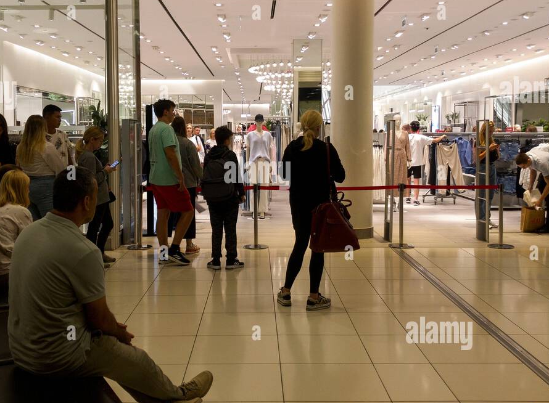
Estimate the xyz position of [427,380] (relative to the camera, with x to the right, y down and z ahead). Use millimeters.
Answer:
(830, 971, 3651)

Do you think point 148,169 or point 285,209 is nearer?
point 148,169

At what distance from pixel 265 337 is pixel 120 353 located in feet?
6.07

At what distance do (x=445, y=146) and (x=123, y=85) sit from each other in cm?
754

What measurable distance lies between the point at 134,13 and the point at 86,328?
6.84 metres

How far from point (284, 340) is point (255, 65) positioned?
17.3 metres

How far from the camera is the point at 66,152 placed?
20.2 ft

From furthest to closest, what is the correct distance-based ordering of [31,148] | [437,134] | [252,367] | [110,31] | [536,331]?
[437,134] > [110,31] > [31,148] > [536,331] > [252,367]

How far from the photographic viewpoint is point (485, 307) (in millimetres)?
5243

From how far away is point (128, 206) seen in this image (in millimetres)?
7946

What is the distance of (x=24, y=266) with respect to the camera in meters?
2.55

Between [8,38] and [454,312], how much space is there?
5995mm

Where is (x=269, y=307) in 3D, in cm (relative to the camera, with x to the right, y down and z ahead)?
(-4, 83, 524)

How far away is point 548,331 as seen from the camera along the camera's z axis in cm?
460

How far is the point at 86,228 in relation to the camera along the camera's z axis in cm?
814

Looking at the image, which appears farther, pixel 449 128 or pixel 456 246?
pixel 449 128

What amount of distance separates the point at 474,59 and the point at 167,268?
15816 millimetres

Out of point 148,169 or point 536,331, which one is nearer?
point 536,331

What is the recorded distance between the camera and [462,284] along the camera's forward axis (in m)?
6.10

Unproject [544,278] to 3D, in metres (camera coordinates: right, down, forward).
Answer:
(2.52, 0.72, 6.34)

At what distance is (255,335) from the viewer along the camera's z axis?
4474mm

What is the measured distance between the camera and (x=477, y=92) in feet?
76.5

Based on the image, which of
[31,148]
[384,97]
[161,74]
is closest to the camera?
[31,148]
